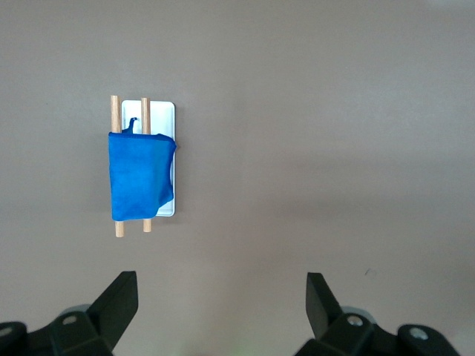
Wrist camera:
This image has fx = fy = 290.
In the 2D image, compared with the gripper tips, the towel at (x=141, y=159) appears higher.
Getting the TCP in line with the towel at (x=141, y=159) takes 0.160 metres to the left and 0.071 metres up.
